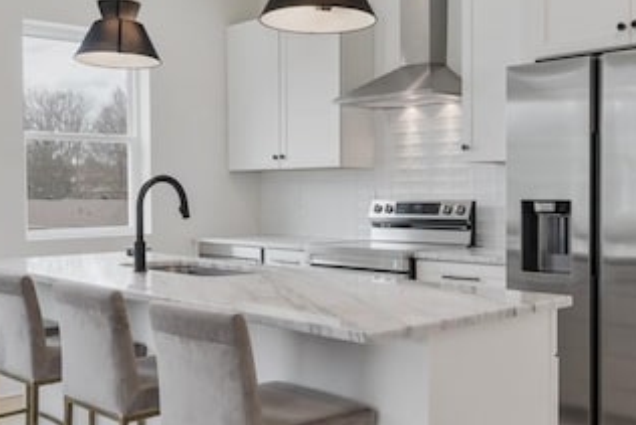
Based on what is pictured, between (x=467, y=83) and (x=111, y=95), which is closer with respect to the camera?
(x=467, y=83)

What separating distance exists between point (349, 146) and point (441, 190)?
0.67m

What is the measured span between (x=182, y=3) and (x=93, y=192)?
1.45 m

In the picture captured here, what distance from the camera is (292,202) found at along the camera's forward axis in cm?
590

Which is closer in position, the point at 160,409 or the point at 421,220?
the point at 160,409

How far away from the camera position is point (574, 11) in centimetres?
358

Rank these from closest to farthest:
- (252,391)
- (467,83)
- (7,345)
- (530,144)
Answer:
(252,391) → (7,345) → (530,144) → (467,83)

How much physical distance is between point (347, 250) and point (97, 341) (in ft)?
7.87

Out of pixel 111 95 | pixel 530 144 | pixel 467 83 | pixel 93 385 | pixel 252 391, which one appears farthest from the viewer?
pixel 111 95

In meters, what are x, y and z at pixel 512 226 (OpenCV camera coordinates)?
(0.85, 0.06, 3.62)

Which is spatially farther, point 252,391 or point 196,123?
point 196,123

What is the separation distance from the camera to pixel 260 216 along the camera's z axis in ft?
20.2

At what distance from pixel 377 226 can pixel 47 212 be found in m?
2.07

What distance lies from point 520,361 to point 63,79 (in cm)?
376

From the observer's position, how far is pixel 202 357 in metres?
2.02

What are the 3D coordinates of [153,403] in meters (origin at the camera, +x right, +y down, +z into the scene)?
(-0.49, 0.56, 2.43)

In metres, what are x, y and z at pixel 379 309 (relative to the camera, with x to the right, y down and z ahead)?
(0.16, 0.26, 2.21)

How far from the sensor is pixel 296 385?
8.01 feet

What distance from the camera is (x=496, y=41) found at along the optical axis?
4247 mm

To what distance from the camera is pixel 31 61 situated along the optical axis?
16.3 feet

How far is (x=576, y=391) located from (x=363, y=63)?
8.56ft

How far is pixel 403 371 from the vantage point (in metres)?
2.15

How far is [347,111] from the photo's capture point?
519 centimetres
